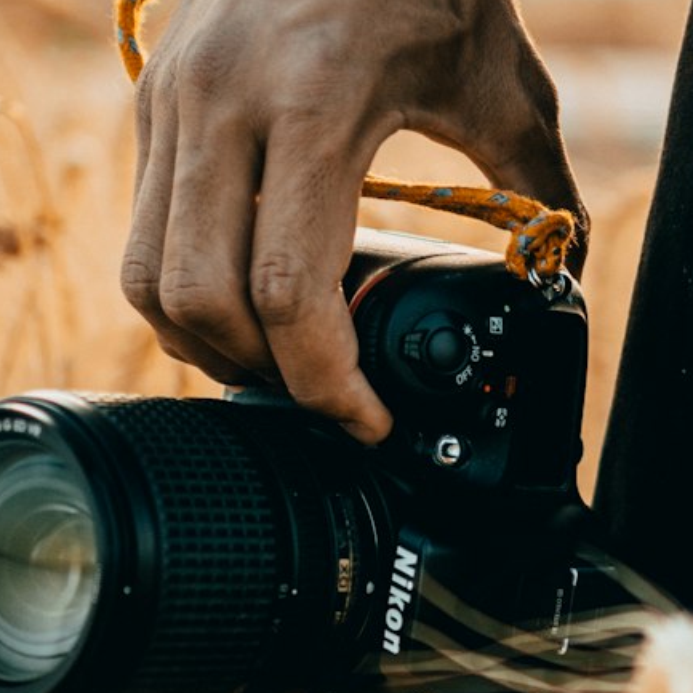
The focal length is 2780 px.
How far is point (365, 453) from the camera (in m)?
0.70
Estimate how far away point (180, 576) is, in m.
0.64
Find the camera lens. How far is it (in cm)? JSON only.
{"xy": [135, 557], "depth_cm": 63.5}
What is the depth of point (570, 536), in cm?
71.5
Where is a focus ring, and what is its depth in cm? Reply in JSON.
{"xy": [199, 560], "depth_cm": 64.8}
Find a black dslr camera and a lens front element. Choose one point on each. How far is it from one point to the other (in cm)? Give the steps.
Black dslr camera: pixel (285, 549), depth ~ 66.9 cm
Lens front element: pixel (15, 559), depth ~ 67.8 cm
Difference across the image ~ 6.6 cm
Depth difference = 67.8 - 66.9 = 0.9 cm
Total distance = sqrt(difference across the image**2 + depth difference**2) = sqrt(6.6**2 + 0.9**2) = 6.7 cm
